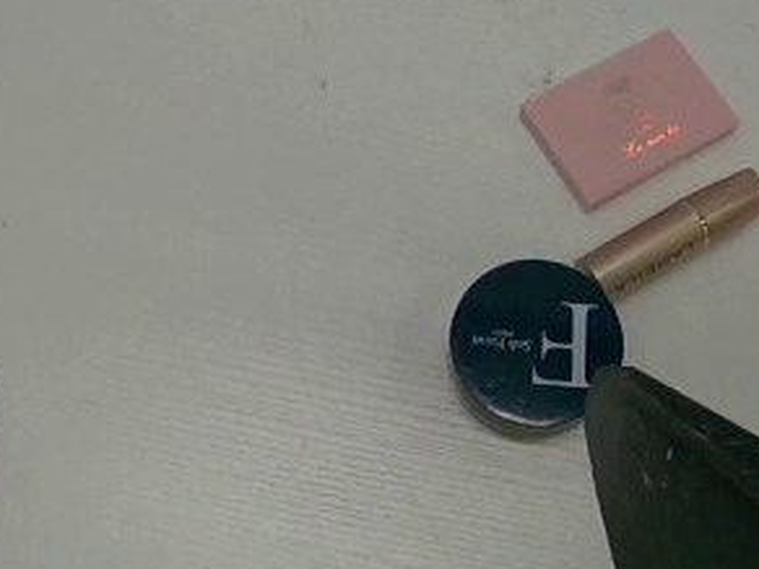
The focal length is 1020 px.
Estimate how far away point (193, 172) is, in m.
0.427
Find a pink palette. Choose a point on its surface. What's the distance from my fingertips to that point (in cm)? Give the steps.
Where the fingertips would meet: at (286, 384), depth ≈ 14.9 cm
Pink palette: at (643, 107), depth ≈ 41.6 cm
Forward = object depth - fingertip depth = 41.6 - 14.9 = 26.7 cm
Right of the fingertips ≈ 13.6 cm
Down from the fingertips ≈ -8.3 cm
Total distance = √(forward² + right² + down²) = √(26.7² + 13.6² + (-8.3)²) = 31.1 cm
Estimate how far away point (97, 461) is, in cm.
39.0
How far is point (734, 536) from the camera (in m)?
0.099
